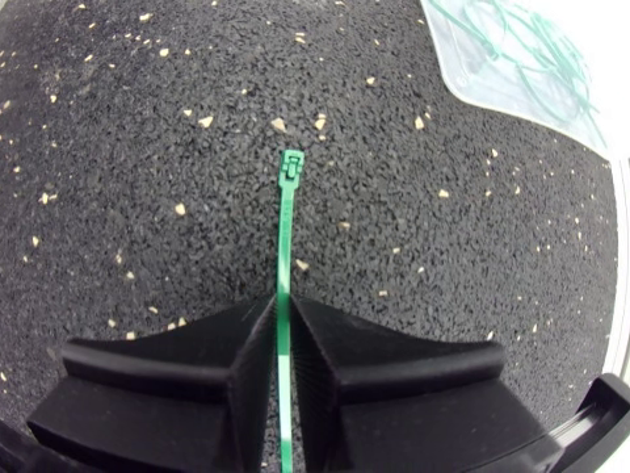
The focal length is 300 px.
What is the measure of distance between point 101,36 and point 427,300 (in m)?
0.223

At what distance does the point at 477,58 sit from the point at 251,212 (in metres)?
0.167

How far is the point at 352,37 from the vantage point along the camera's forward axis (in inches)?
5.15

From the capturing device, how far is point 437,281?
130 mm

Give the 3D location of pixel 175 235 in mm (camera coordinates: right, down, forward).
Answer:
(-56, 0, 111)

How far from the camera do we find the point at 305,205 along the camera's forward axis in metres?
0.121

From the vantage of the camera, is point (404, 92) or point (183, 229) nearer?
point (183, 229)

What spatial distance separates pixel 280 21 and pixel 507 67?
0.502 feet

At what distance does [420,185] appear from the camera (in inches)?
5.16

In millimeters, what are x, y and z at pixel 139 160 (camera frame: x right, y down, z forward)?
(-75, -32, 110)

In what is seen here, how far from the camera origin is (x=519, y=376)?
0.455 ft

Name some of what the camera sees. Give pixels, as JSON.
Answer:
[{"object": "tie", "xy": [288, 225]}]

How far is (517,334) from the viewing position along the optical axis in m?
0.139

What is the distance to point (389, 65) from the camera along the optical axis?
0.437 ft

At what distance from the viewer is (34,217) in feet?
0.321

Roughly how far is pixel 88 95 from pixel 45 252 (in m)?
0.082

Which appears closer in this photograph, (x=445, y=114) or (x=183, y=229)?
(x=183, y=229)
